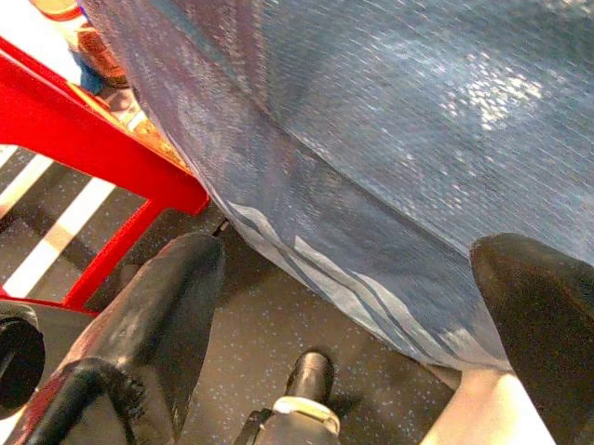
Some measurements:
[request] Which has more distance from the camera: the speckled floor at pixel (249, 343) or the spot at pixel (328, 101)? Reply in plain English.
[reply] Of the spot at pixel (328, 101) and the speckled floor at pixel (249, 343), the camera is farther from the speckled floor at pixel (249, 343).
